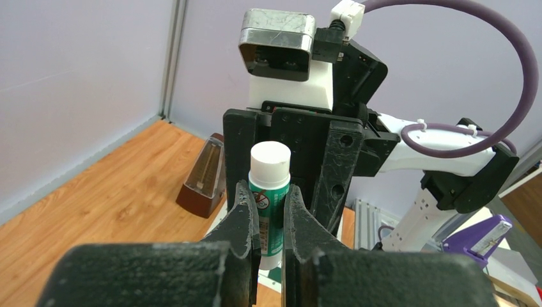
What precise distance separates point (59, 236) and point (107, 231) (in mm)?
79

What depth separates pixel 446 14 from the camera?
2.062 ft

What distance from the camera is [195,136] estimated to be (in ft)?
2.960

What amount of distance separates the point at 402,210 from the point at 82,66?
0.979 metres

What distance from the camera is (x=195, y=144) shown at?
0.872 metres

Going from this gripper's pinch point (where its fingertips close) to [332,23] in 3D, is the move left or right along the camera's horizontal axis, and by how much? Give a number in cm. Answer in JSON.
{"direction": "right", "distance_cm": 3.6}

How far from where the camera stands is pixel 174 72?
0.876 metres

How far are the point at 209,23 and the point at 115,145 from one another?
43.1 centimetres

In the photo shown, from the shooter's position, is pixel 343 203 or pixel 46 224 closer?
pixel 343 203

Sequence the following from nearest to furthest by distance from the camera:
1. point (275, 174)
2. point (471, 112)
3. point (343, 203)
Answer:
1. point (275, 174)
2. point (343, 203)
3. point (471, 112)

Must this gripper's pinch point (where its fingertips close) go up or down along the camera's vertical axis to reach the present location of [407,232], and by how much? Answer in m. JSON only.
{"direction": "down", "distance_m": 0.132}

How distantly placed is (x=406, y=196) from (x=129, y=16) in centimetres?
92.6

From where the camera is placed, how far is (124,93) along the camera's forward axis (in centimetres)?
73.0

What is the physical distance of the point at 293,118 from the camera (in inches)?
7.19

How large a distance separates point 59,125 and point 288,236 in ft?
2.214

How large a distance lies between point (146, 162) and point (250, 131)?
658 millimetres

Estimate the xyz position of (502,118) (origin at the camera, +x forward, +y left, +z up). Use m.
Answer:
(0.707, -0.587, 0.099)

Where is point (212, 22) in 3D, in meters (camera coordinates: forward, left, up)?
(0.773, 0.178, 0.377)

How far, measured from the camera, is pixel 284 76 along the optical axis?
181 millimetres

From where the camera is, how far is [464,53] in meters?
0.658

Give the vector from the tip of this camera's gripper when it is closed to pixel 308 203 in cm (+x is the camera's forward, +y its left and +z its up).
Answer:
(6.4, -2.6, -1.9)

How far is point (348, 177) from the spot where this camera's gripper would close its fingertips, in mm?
55

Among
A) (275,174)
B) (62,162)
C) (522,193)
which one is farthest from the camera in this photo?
(522,193)

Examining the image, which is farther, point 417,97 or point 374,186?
point 374,186

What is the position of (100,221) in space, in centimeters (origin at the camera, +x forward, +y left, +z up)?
(57.5, 36.8, -13.7)

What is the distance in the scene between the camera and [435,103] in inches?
28.79

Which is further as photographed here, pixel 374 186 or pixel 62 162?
pixel 374 186
